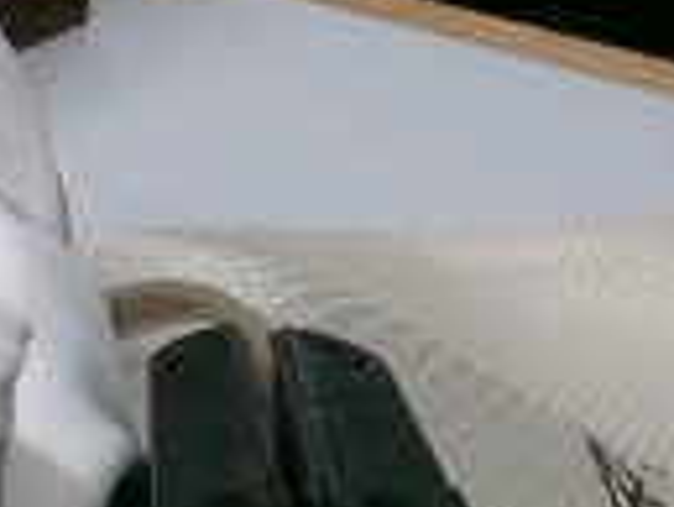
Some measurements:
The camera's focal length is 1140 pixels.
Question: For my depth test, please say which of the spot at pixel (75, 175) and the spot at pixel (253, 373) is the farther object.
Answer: spot at pixel (75, 175)

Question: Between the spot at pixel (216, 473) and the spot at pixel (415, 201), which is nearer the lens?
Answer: spot at pixel (216, 473)

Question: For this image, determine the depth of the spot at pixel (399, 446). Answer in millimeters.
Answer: 89

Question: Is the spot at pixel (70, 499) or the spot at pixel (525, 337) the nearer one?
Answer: spot at pixel (70, 499)

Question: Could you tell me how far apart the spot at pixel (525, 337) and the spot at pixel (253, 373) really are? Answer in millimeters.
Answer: 196

